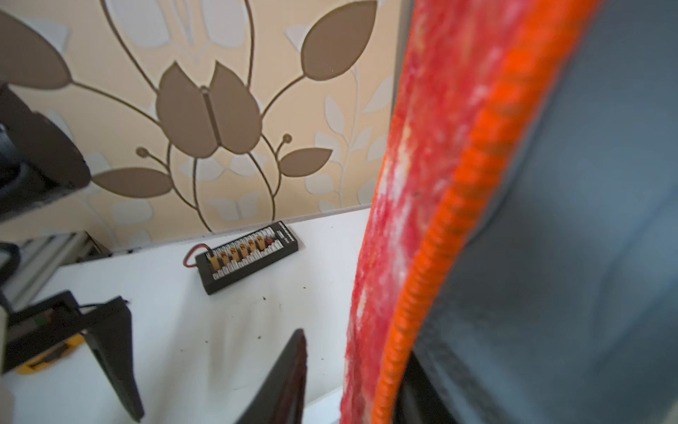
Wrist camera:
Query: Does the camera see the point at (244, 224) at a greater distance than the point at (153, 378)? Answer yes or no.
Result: yes
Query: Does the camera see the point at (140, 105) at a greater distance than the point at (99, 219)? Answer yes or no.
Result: no
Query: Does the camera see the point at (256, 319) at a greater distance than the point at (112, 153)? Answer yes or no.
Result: no
